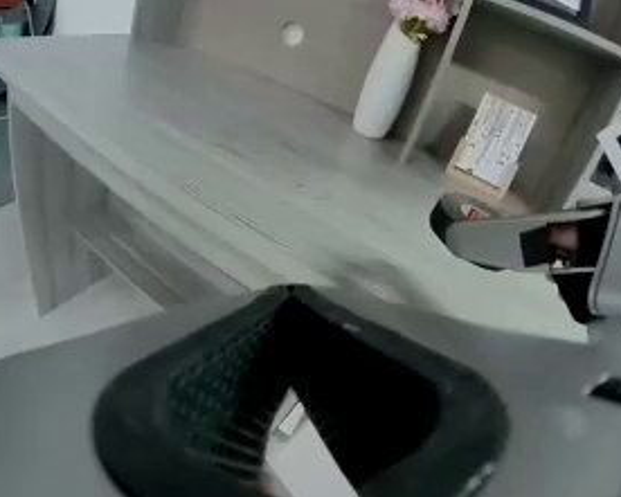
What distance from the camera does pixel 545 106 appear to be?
1.597 feet

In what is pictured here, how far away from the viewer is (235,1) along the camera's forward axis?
56.9cm

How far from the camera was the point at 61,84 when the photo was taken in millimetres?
348

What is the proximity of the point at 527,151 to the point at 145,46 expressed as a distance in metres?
0.790

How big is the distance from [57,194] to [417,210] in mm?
713

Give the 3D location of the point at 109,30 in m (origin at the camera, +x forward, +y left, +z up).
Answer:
(0.824, 0.664, 0.663)

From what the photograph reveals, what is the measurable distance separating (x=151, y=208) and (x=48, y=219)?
53.1 cm

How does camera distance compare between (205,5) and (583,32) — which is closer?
(583,32)

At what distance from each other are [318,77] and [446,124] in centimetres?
26.3

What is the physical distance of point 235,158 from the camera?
14.26 inches

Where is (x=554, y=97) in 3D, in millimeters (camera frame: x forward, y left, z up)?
(473, -420, 219)

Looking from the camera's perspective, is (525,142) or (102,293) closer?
(525,142)

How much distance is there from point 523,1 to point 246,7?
52.5cm

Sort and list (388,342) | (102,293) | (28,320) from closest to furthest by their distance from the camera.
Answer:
(388,342), (28,320), (102,293)

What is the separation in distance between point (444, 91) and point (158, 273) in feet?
2.281

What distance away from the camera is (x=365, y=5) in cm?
49.5

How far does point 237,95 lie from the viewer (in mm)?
516

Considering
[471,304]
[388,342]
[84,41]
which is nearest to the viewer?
[388,342]

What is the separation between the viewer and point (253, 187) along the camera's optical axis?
0.335 m

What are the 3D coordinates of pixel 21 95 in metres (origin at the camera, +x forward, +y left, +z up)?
(0.322, 0.381, 0.169)

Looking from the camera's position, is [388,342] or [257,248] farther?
[257,248]

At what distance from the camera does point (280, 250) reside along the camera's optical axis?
28.2 cm

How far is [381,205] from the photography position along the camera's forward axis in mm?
390
